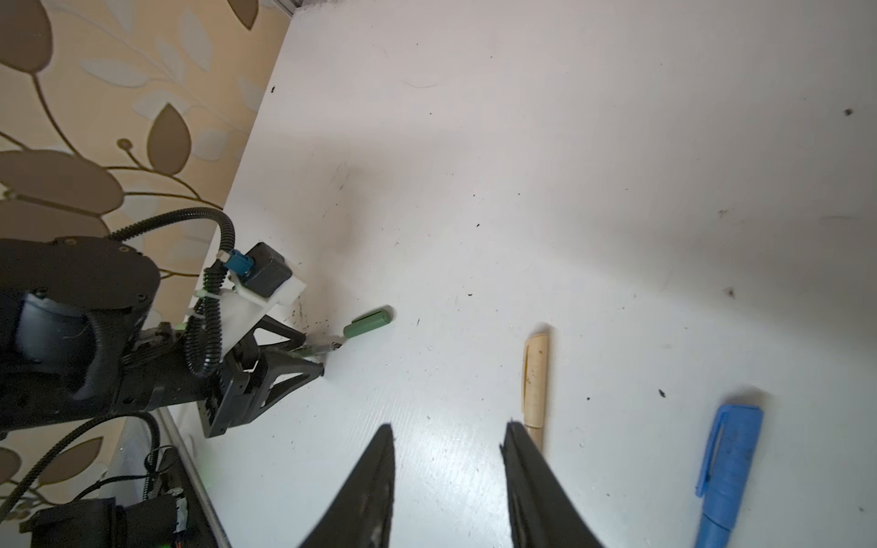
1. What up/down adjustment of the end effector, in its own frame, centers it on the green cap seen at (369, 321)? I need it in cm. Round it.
Shift 9 cm down.
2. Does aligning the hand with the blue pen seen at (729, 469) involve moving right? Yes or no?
Yes.
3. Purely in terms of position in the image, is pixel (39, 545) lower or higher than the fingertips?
Pixel (39, 545) is lower in the image.
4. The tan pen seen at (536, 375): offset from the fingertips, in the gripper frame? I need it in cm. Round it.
Measured from the fingertips in the gripper's own frame, the tan pen seen at (536, 375) lies 6 cm right, 7 cm down and 10 cm forward.
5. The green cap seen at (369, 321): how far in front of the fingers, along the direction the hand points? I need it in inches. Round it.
Roughly 7 in ahead of the tips.
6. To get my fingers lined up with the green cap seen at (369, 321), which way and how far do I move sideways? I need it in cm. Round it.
Maybe 8 cm left.
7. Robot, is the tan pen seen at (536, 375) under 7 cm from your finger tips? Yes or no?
No.
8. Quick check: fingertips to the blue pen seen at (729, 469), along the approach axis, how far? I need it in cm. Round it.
Roughly 3 cm ahead of the tips.
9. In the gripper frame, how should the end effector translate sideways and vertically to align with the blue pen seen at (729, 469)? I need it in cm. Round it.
The gripper should go 14 cm right and 7 cm down.
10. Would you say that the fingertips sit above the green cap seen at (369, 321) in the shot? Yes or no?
No.
